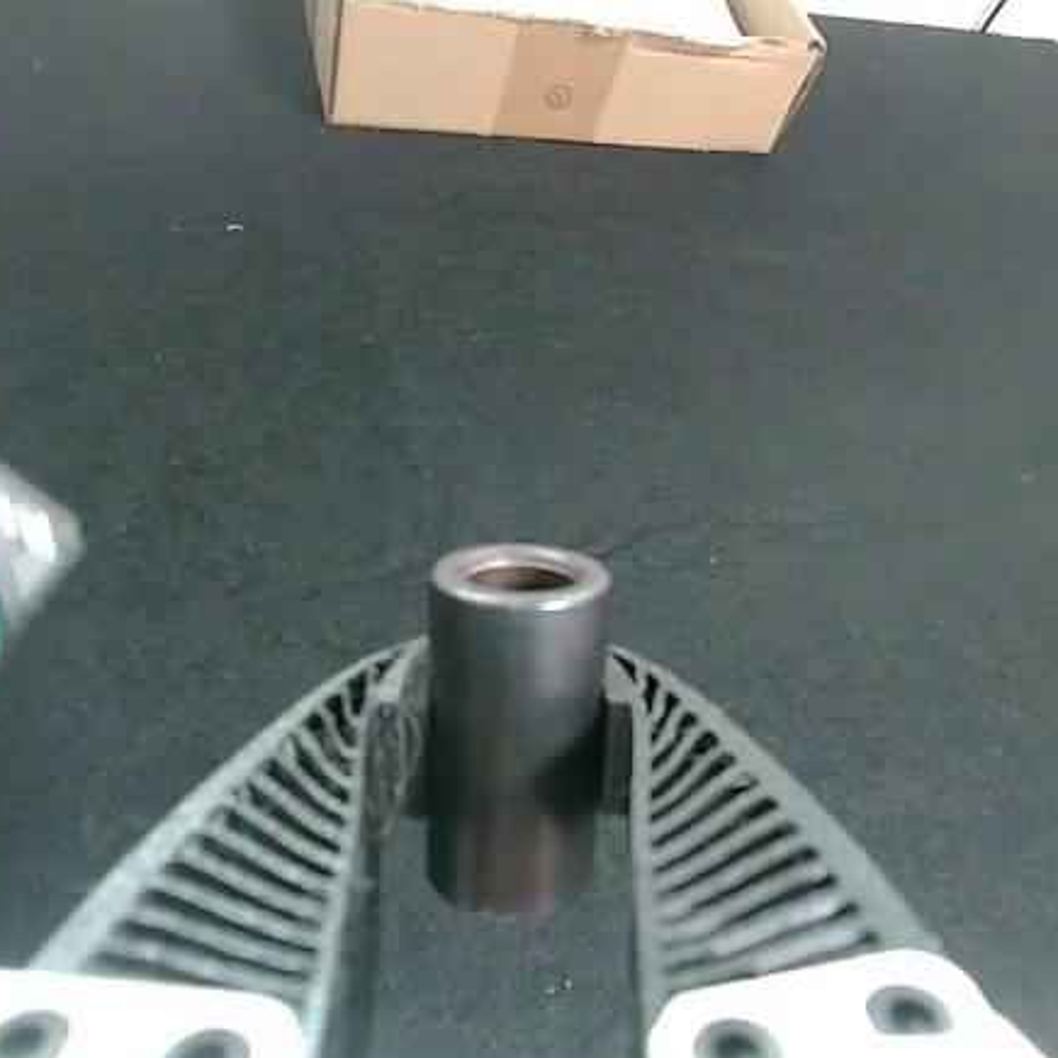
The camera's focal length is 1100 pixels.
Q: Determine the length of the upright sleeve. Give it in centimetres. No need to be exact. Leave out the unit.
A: 4
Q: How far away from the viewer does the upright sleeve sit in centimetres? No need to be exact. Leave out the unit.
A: 12
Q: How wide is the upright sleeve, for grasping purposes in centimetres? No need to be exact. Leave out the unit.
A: 2
